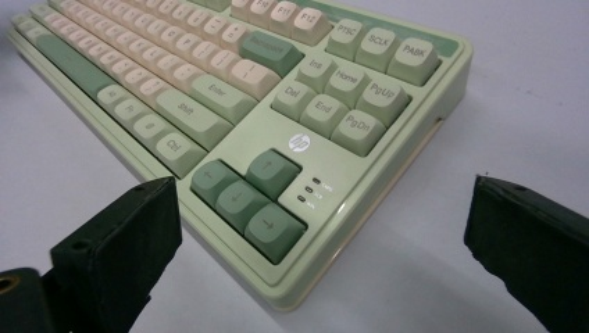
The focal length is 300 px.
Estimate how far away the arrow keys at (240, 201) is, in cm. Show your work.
Real span ≈ 1.6 cm
Endpoints: (226, 218), (252, 189)
Apparent span = √((252 − 226)² + (218 − 189)²) = 39 px
Distance from the camera = focal length × real span / apparent span = 300 × 1.6 / 39 = 12.3 cm
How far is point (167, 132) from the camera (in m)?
0.155
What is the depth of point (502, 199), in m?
0.073
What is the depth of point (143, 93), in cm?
17.4
